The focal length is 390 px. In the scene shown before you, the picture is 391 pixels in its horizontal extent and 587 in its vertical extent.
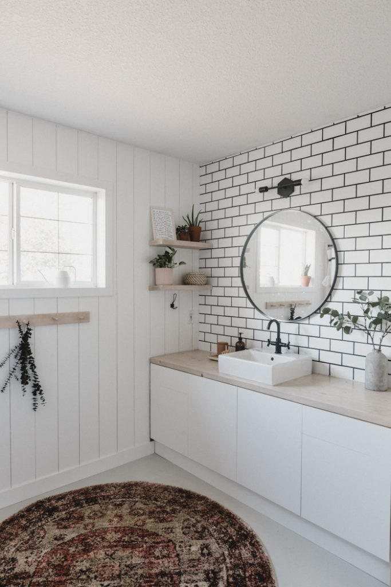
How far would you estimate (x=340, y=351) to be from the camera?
2.70 m

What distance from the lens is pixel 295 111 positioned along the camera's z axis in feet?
8.46

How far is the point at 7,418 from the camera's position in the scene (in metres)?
2.64

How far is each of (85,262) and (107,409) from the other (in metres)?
1.20

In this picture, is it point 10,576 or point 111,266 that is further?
point 111,266

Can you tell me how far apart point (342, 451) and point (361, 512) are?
0.30 m

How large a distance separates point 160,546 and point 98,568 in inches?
13.9

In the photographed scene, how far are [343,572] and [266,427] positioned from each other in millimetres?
816

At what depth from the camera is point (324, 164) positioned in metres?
2.79

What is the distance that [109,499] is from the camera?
8.88 ft

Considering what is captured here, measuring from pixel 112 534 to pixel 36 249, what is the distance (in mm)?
1979

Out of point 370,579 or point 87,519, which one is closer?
point 370,579

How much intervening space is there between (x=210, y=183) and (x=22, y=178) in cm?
167

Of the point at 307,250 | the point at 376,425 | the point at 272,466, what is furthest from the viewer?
the point at 307,250

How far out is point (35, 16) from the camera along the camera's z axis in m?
1.67

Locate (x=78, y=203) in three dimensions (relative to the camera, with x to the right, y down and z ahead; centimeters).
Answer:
(-93, -71, 309)

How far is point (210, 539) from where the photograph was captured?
229cm

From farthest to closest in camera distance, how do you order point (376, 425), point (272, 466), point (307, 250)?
1. point (307, 250)
2. point (272, 466)
3. point (376, 425)

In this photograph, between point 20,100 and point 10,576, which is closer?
point 10,576

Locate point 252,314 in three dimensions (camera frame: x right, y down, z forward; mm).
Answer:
(480, 177, 3299)

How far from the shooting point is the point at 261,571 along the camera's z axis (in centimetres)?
204

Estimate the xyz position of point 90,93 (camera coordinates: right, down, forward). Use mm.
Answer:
(-639, -1210, 2363)

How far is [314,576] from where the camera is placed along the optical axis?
6.59 feet
